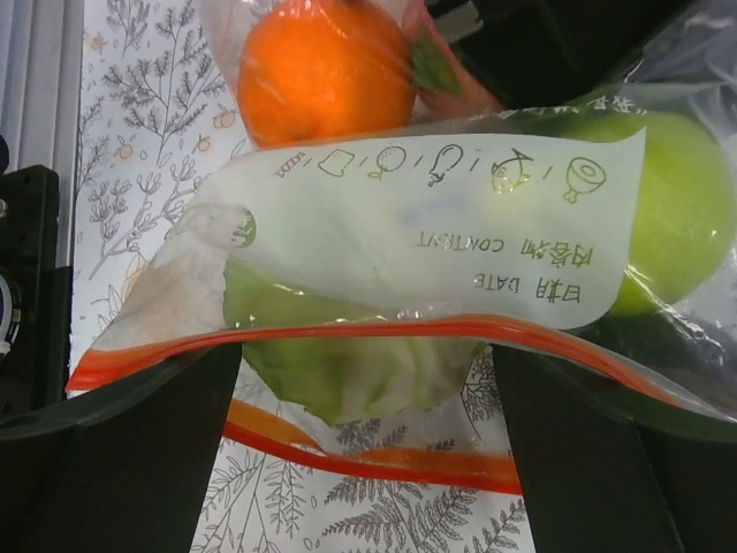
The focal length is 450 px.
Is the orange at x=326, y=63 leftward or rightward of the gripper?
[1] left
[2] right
[1]

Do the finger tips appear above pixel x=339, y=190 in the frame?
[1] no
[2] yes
[1]

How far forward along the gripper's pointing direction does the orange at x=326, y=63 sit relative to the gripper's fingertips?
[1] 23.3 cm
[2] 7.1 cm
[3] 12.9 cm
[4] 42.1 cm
[2]

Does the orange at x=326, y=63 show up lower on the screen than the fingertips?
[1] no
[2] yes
[1]

